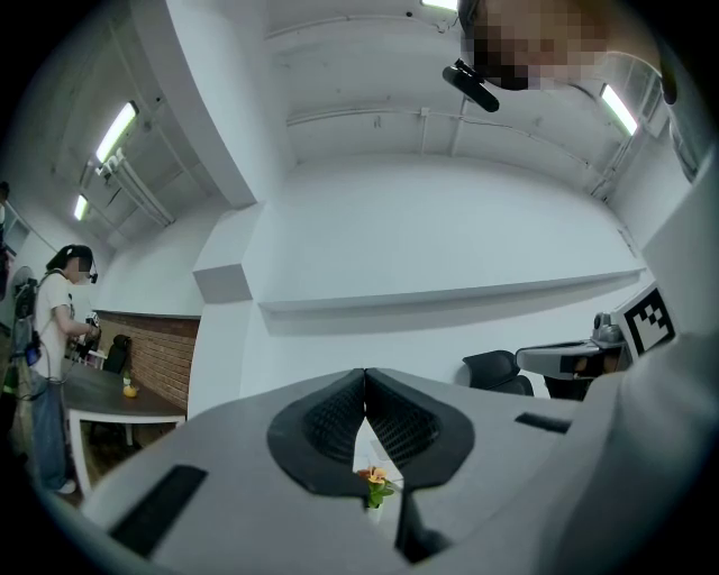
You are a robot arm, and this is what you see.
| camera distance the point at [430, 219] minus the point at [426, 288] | 22 cm. |
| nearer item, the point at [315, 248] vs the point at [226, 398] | The point at [226, 398]. |
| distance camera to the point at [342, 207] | 112 cm. |
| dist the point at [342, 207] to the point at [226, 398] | 131 cm. |
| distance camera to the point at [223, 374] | 64 cm. |
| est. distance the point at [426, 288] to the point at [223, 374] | 109 cm. |
